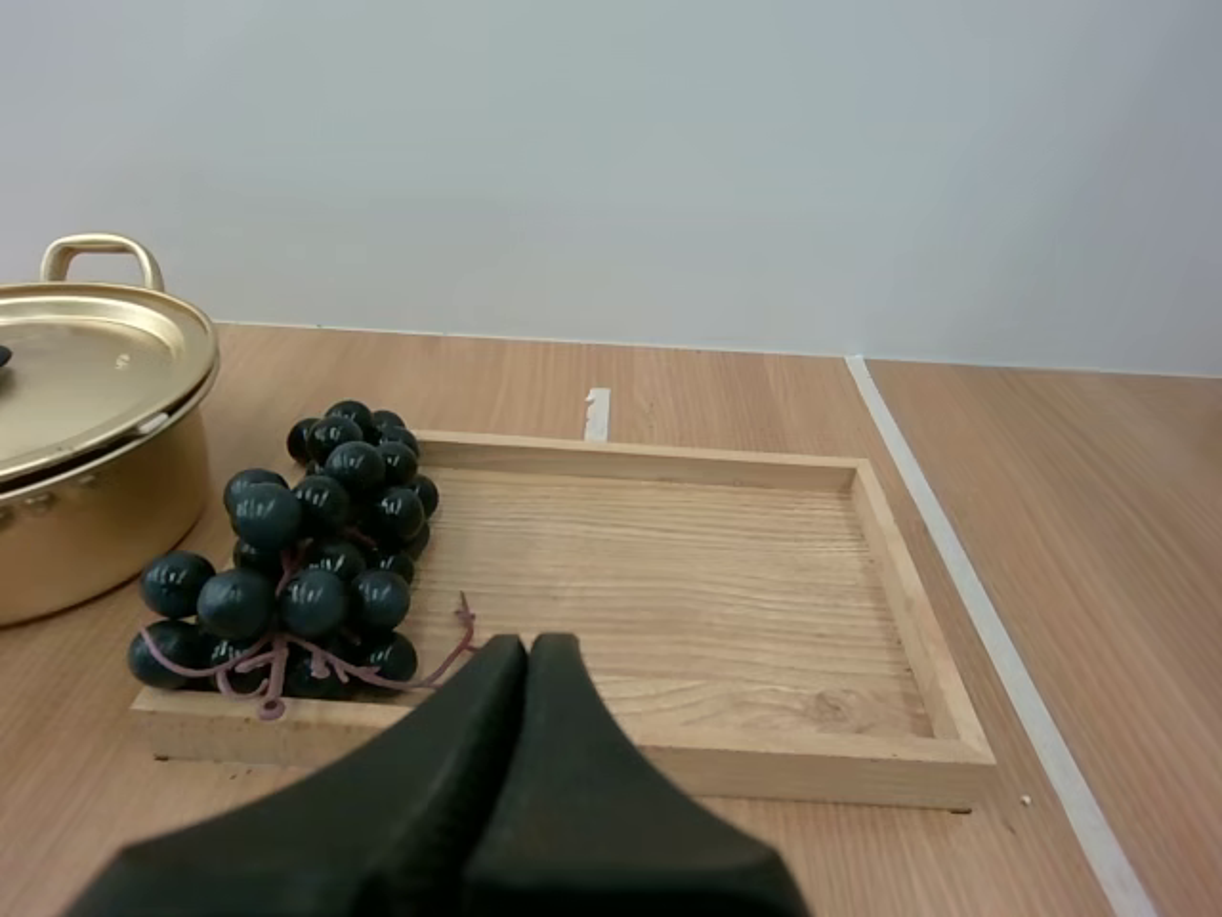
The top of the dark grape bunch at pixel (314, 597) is 0.069 meters above the work surface.
